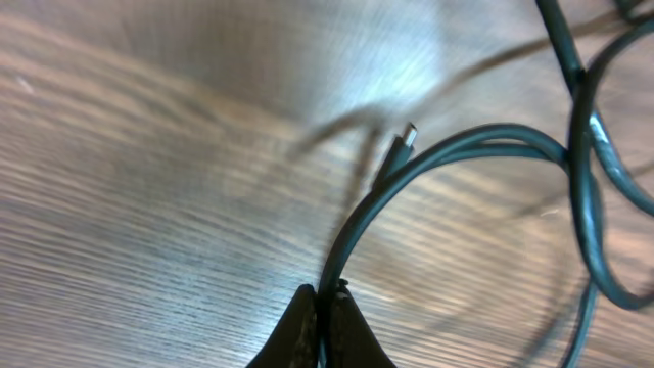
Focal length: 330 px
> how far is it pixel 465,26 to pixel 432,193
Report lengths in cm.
7.2 cm.
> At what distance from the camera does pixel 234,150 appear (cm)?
14.0 cm.
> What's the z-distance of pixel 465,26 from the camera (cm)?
13.5 cm.
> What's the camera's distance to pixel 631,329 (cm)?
18.7 cm.
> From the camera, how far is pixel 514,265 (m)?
0.168 m.
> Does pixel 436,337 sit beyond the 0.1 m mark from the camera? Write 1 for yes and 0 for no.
1
